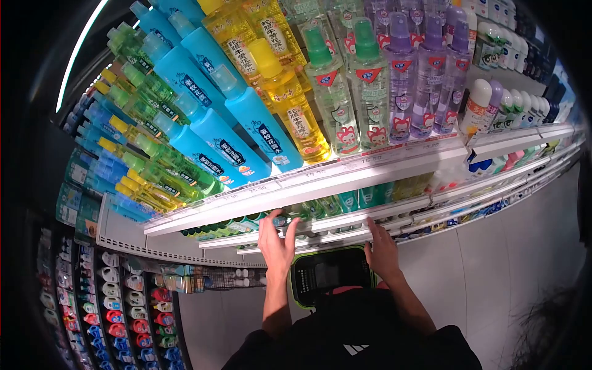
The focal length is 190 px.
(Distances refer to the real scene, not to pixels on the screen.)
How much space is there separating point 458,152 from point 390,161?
141 mm

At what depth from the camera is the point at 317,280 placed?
56.37 inches

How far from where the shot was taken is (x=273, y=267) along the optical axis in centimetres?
40.4

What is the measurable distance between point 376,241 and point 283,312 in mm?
311

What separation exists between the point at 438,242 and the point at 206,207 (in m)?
1.605

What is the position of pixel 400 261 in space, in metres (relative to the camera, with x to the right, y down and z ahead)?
(0.760, 0.512, 1.299)

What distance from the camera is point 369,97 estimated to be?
18.2 centimetres

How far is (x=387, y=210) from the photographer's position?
0.513 metres

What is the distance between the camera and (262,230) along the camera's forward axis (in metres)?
0.411

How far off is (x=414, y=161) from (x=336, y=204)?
26.6 cm

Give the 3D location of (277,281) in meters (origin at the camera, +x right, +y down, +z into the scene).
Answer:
(-0.064, 0.195, 0.403)

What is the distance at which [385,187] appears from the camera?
16.67 inches

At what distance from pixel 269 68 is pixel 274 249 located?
13.48 inches

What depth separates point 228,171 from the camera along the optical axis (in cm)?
30.0

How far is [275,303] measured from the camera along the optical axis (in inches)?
15.51

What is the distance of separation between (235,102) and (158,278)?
1162 mm

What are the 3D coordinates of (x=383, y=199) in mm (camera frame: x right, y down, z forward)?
(217, 4, 492)

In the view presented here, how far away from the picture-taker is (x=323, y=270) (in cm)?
148.3
